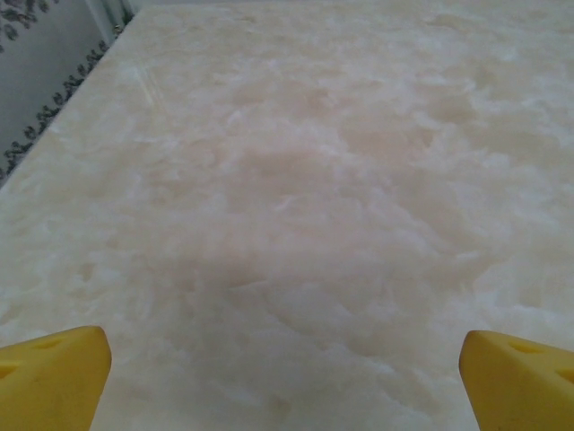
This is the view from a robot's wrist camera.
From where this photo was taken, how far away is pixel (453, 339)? Approx. 18.1 cm
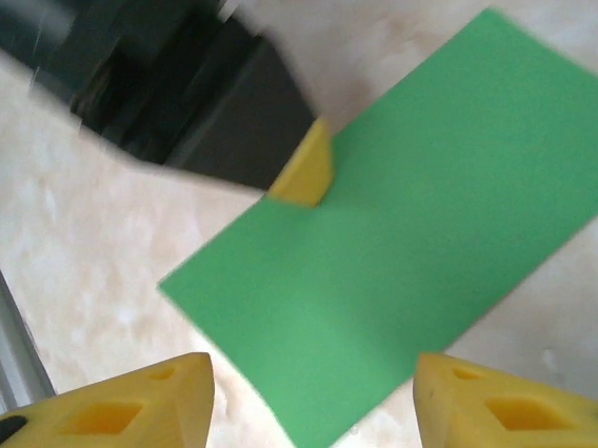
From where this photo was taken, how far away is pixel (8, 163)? Approx. 31.0 cm
